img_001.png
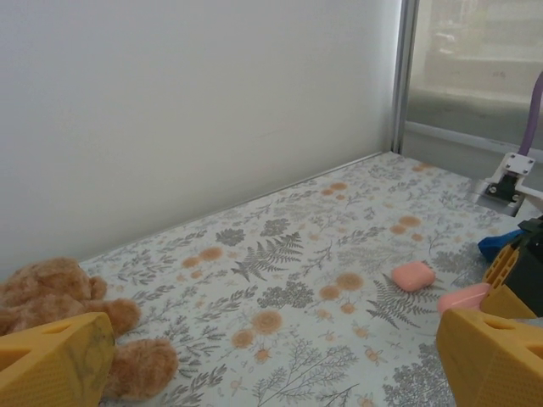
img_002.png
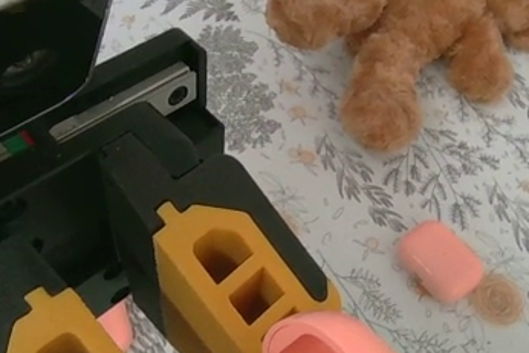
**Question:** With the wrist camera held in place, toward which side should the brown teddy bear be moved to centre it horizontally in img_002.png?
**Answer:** Left.

